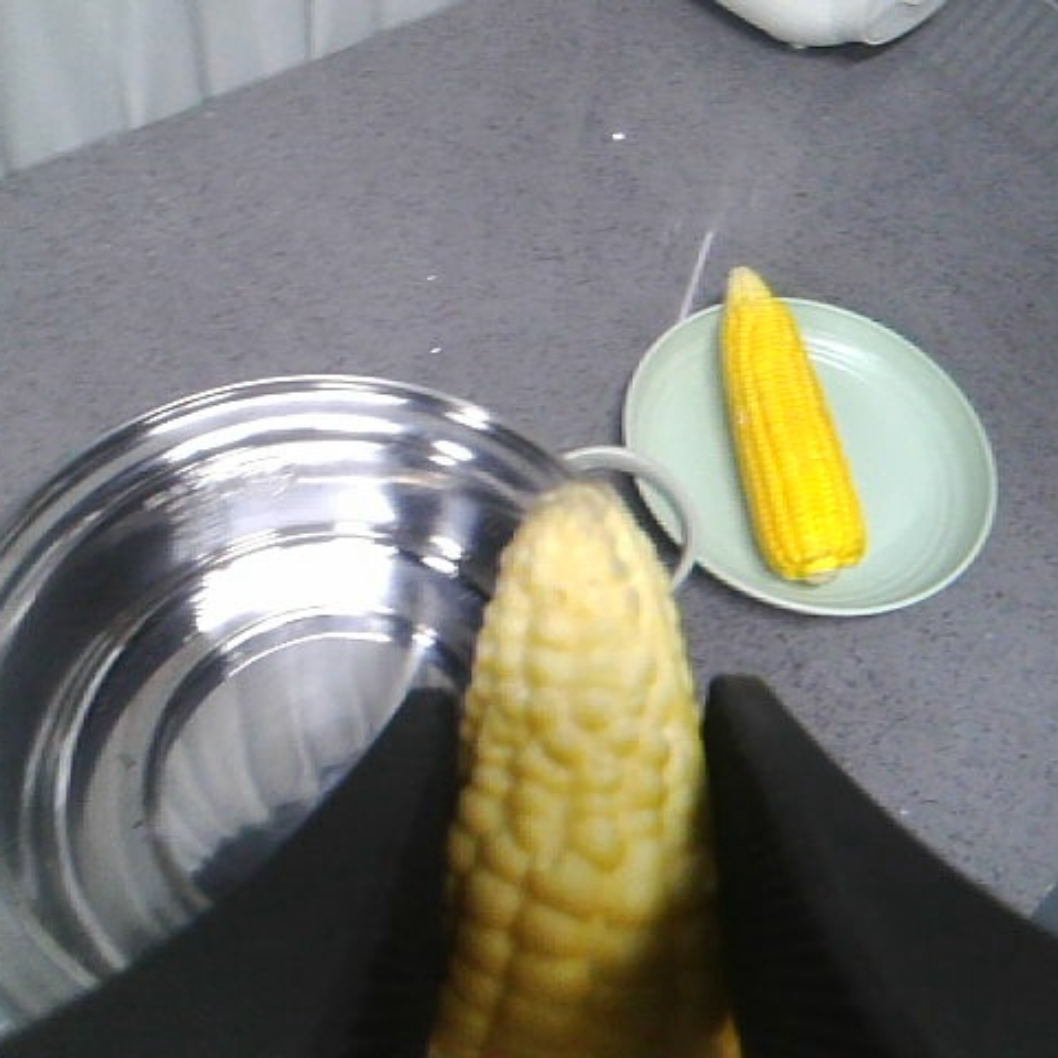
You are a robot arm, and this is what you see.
<question>Planning a pinch grasp: is the yellow corn cob at (807, 519) narrower than the 9.4 cm finger gap? True or false?</question>
<answer>true</answer>
